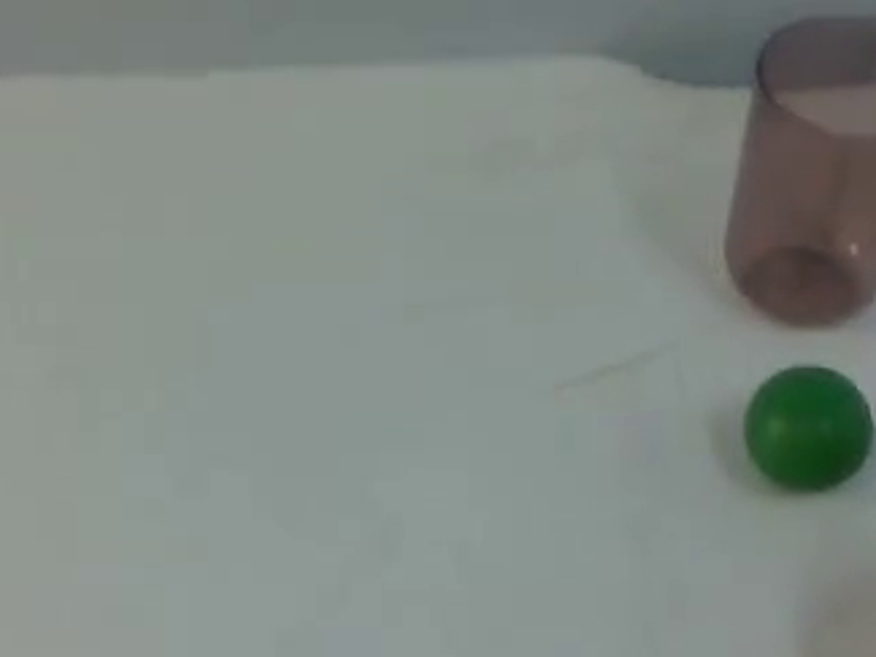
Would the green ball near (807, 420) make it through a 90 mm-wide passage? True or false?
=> true
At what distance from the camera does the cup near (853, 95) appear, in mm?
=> About 641 mm from the camera.
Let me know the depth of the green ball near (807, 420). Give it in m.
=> 0.589 m or so.
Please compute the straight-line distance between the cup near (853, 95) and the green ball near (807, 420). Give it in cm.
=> I get 14.0 cm.
